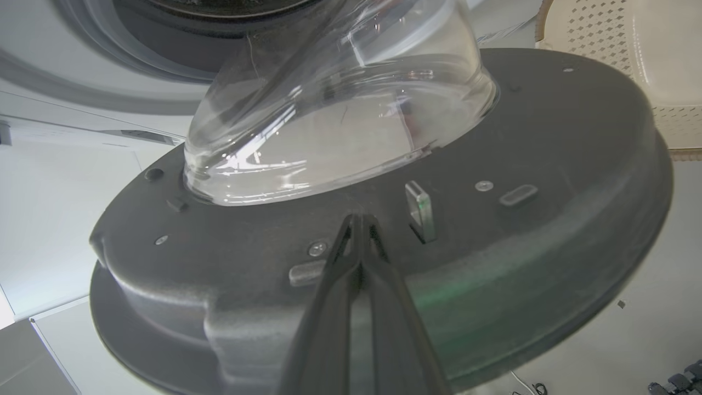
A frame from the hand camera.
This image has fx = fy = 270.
Depth-wise, of pixel (x=640, y=16) and pixel (x=641, y=357), the nearer is pixel (x=640, y=16).
Between pixel (x=637, y=18) and pixel (x=491, y=24), the object deeper in the scene is pixel (x=491, y=24).
The straight-line distance between pixel (x=640, y=16) and pixel (x=150, y=73) is 542 millimetres.
The segment joining pixel (x=84, y=102) and pixel (x=641, y=357) has a length of 869 millimetres.
The direct distance between pixel (x=637, y=18) and pixel (x=491, y=24) works out to 176 millimetres.
Relative to the camera, pixel (x=84, y=102) sits at a depth of 227 millimetres.
